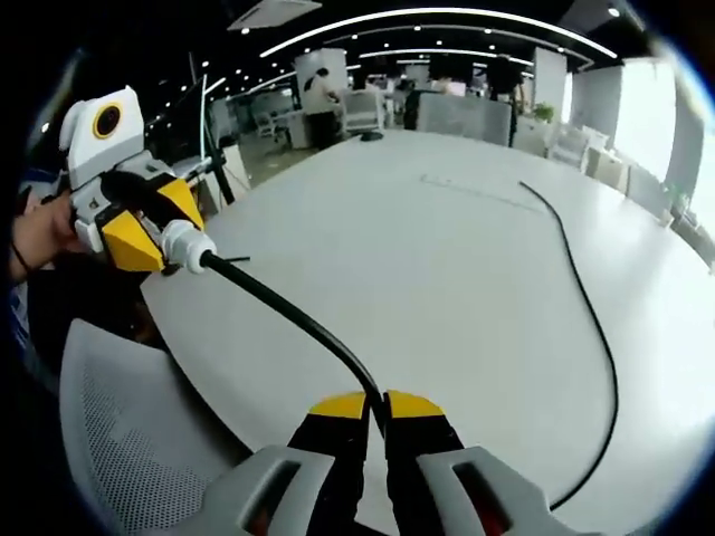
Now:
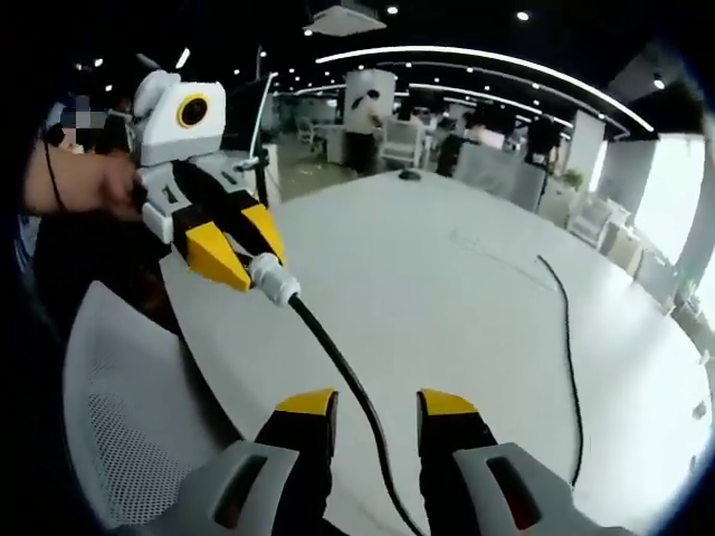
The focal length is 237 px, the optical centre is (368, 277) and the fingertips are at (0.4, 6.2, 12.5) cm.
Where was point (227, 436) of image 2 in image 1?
[227, 442]
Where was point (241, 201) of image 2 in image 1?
[158, 182]
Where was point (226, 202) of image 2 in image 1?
[142, 188]
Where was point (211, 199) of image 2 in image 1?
[128, 191]
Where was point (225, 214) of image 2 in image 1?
[140, 200]
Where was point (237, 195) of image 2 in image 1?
[155, 179]
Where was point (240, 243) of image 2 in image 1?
[155, 222]
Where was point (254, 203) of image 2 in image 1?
[170, 180]
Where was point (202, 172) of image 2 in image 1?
[124, 173]
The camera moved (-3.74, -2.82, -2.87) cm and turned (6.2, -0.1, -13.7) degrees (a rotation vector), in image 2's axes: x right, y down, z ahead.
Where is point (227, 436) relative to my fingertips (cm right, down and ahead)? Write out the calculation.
In image 1: (227, 442)
Lens distortion: too large to triangulate
Depth ≈ 18.3 cm
Right of the camera ≈ -15.6 cm
Down from the camera ≈ 17.6 cm
Offset = (right, down, depth) − fingertips = (-15.6, 17.6, 18.3) − (0.4, 6.2, 12.5) = (-16.0, 11.4, 5.8) cm
Would the fingertips close on that exact spot? no
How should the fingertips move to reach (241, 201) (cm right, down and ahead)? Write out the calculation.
In image 1: (158, 182)
Lens distortion: too large to triangulate
Depth ≈ 13.7 cm
Right of the camera ≈ -8.5 cm
Down from the camera ≈ -5.1 cm
Offset = (right, down, depth) − fingertips = (-8.5, -5.1, 13.7) − (0.4, 6.2, 12.5) = (-8.9, -11.3, 1.2) cm
Would the fingertips close on that exact spot? no
